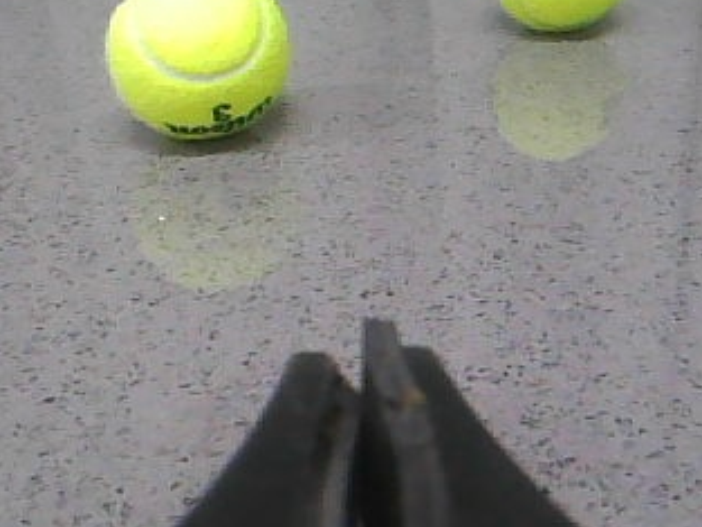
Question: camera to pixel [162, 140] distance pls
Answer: 43.0cm.

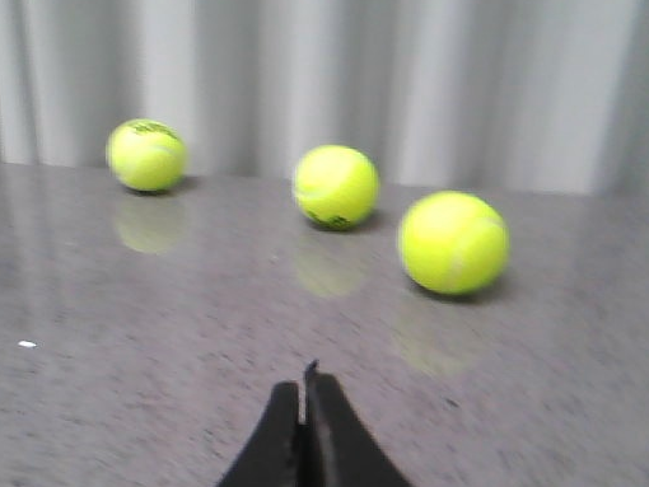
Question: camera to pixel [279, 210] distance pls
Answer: 55.2cm.

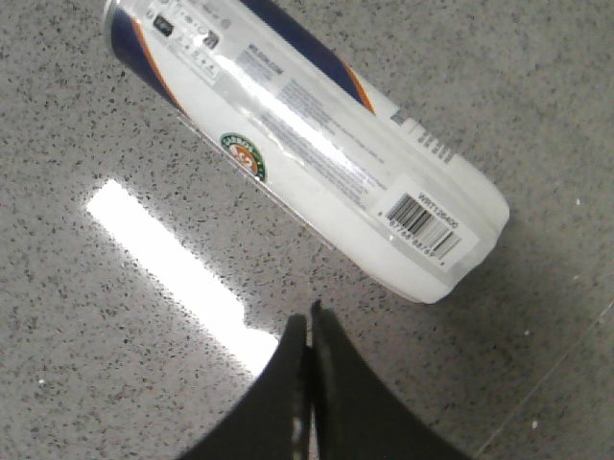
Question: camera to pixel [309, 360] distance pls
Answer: 9.5cm.

